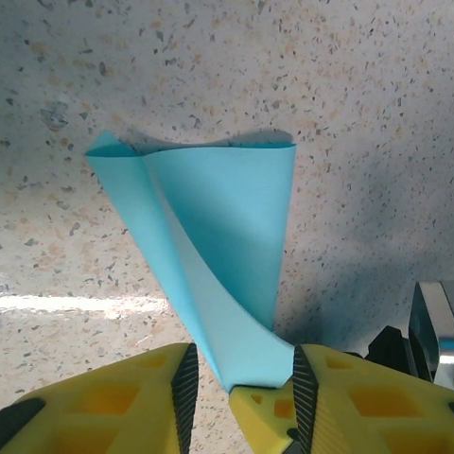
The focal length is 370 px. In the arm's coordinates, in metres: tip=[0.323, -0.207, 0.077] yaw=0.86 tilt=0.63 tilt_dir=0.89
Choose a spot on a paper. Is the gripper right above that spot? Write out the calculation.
Paper: at (203, 212)
Spot straight below the gripper: (145, 256)
Error right in the image ≈ 0.026 m
Error up in the image ≈ 0.012 m
Image right, in the arm's axes = (cos(yaw), sin(yaw)) = (cos(0.86), sin(0.86)) = (0.652, 0.758)
Image up, in the arm's axes = (-sin(yaw), cos(yaw)) = (-0.758, 0.652)
Move = error right × image right + error up × image up = 0.026 × (0.652, 0.758) + 0.012 × (-0.758, 0.652) = (0.008, 0.028) m
Target = tip + move = (0.323, -0.207) + (0.008, 0.028) = (0.331, -0.179) m
Distance to move = √(0.008² + 0.028²) = 0.029 m
Lined up (within 0.02 m)? 0.029 ≥ 0.02, so no
